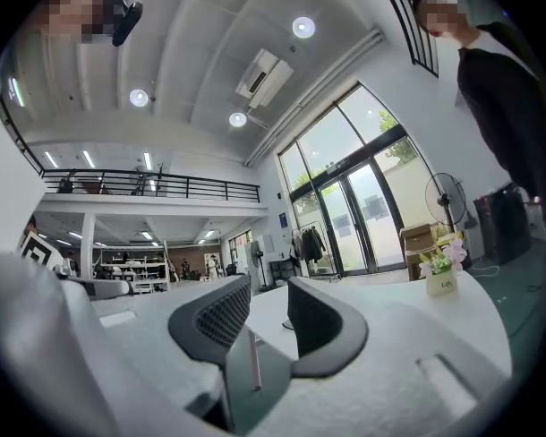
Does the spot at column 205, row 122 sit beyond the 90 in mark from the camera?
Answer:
Yes
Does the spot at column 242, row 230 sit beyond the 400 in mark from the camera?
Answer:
No
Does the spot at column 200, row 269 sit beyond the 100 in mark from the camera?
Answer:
Yes
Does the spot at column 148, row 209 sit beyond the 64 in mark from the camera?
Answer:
Yes
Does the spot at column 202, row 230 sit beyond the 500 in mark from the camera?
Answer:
No
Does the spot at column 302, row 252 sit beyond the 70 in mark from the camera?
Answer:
Yes
